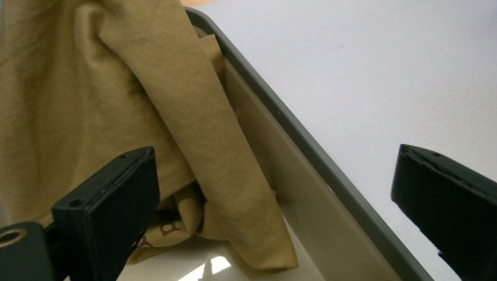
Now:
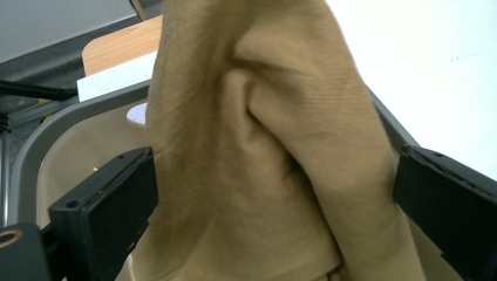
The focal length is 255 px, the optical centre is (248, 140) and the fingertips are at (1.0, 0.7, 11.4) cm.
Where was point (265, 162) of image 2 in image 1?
[110, 77]
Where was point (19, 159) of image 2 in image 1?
out of view
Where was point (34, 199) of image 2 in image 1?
out of view
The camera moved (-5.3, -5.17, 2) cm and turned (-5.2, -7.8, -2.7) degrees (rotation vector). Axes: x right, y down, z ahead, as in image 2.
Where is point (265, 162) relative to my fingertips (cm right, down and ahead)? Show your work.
In image 1: (110, 77)
Lens distortion: small
With the camera's turn undone = (110, 77) rotated by (5.2, 7.8, 2.7) degrees = (152, 51)
Shift in x = 152 - 265 = -113 px
Pixels from centre = 152 - 248 = -96 px
Depth = (focal length * move right - pixels from centre * move ahead) / shift = (255 * (-5.3) - (-96) * 2) / (-113) = (-1351.5 - (-192)) / (-113) = -1159.5 / (-113) = 10.3 cm
Right of the camera = (x - centre x) * depth / focal length = (265 - 248) * 10.3 / 255 = 0.7 cm
Down from the camera = (y - centre y) * depth / focal length = (162 - 140) * 10.3 / 255 = 0.9 cm
Offset = (right, down, depth) - fingertips = (0.7, 0.9, 10.3) - (1.0, 0.7, 11.4) = (-0.3, 0.2, -1.1) cm
Between the fingers? yes
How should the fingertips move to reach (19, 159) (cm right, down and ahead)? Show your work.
In image 1: out of view, so can't triangulate
Depth ≈ 13.5 cm
Right of the camera ≈ -12.3 cm
Down from the camera ≈ 1.0 cm
Offset = (right, down, depth) - fingertips = (-12.3, 1.0, 13.5) - (1.0, 0.7, 11.4) = (-13.3, 0.3, 2.1) cm
Between the fingers? no
